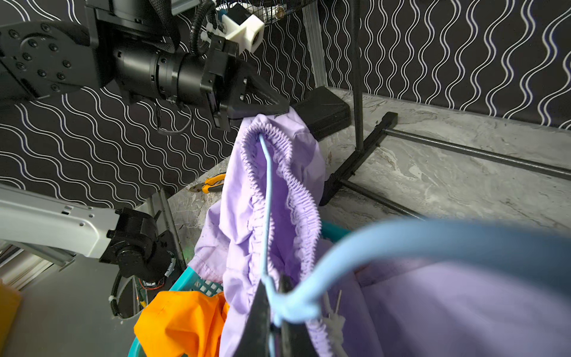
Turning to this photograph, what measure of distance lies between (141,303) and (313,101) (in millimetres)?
648

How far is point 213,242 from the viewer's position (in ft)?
1.008

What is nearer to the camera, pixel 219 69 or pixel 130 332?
pixel 219 69

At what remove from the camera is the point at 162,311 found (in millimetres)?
244

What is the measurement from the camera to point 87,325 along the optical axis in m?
0.404

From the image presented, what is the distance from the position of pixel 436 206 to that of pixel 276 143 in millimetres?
349

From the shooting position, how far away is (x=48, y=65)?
191 mm

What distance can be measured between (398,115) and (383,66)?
6.64 inches

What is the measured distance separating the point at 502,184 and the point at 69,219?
709 mm

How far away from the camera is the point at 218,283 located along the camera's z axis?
0.319 meters

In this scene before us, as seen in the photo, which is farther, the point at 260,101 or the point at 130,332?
the point at 130,332

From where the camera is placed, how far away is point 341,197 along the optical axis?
17.20 inches

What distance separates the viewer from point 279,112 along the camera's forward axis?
0.255 metres

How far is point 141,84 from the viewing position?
0.772 feet

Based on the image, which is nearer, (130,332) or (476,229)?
(476,229)

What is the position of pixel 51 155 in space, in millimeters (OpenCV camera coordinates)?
(-559, -43, 493)

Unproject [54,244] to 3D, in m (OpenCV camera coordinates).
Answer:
(-0.327, 0.095, 0.292)
